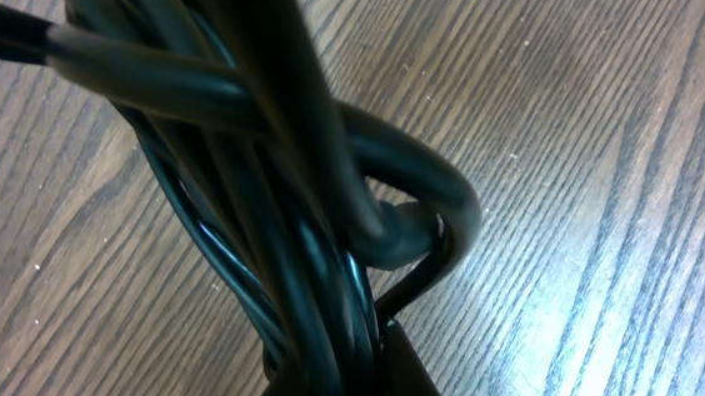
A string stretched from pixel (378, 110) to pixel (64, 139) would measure 11.5 centimeters.
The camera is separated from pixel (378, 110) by 14.9 centimeters.
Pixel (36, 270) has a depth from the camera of 14.8 centimeters.
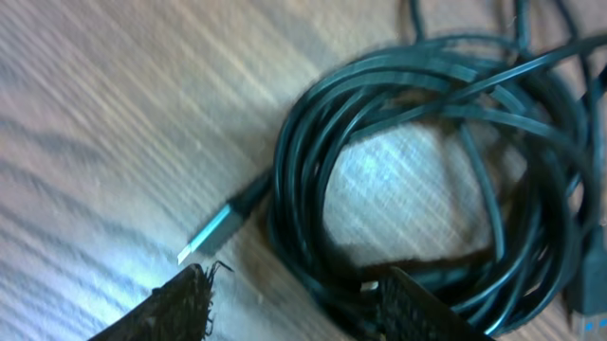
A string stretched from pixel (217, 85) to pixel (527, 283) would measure 14.2 centimeters.
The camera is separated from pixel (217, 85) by 11.9 centimeters.
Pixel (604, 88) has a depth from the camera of 12.0 centimeters.
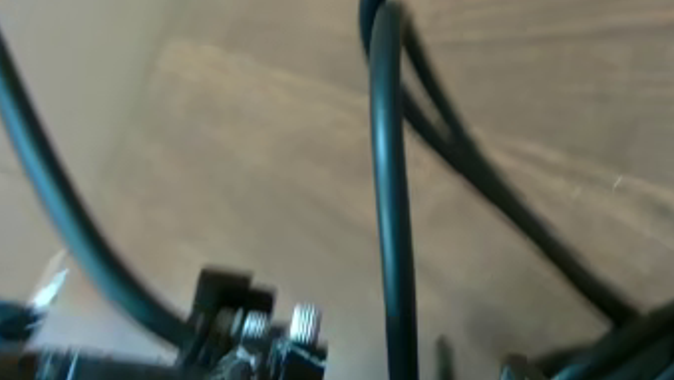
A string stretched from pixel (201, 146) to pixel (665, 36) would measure 44.3 centimeters.
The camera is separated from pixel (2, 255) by 79.4 centimeters.
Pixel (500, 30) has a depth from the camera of 33.2 centimeters.
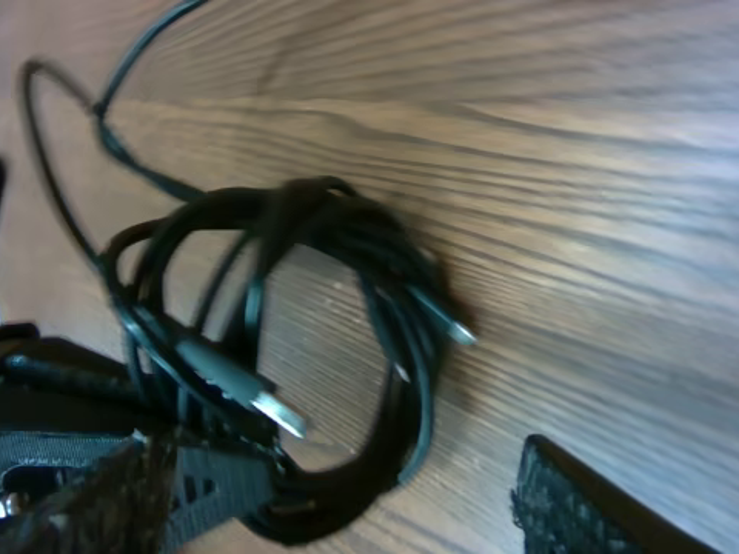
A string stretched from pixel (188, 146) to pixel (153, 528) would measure 28.2 centimeters.
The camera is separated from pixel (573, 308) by 16.6 centimeters.
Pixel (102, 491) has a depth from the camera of 6.6 centimeters.
